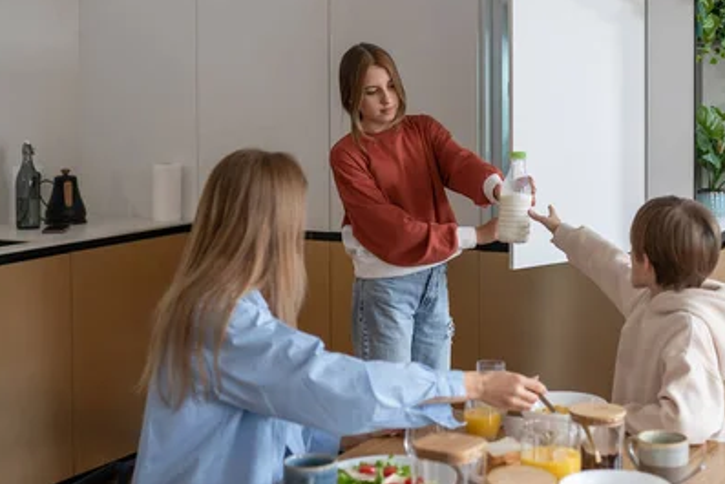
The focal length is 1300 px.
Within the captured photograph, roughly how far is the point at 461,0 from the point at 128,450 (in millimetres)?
1885

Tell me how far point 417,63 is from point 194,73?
93 centimetres

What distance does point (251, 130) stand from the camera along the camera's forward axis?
467cm

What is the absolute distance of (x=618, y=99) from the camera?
156 inches

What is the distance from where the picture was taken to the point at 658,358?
2386 millimetres

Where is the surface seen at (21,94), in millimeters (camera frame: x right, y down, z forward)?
(-1245, -539, 4747)

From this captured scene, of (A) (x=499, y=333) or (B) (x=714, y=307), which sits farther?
(A) (x=499, y=333)

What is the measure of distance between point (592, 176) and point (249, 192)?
2007 millimetres

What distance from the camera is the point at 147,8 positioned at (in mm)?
4864

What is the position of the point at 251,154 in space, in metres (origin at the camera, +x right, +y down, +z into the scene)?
(-0.18, -0.15, 2.15)

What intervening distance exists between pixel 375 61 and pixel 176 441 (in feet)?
5.38

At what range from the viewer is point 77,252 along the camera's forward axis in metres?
4.17

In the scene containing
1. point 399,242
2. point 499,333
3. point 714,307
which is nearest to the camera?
point 714,307

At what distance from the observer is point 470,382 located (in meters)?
2.10

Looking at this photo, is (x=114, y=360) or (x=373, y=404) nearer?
(x=373, y=404)

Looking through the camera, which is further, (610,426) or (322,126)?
(322,126)

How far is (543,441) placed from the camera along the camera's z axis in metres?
2.00

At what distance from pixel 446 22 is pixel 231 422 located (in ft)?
7.90

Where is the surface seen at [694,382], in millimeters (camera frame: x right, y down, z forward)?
(578, 245, 2255)

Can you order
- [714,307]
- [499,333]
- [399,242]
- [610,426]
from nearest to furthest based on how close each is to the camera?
[610,426]
[714,307]
[399,242]
[499,333]

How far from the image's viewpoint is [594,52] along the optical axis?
387 centimetres

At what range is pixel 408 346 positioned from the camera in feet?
12.0

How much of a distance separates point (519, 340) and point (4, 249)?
1.63m
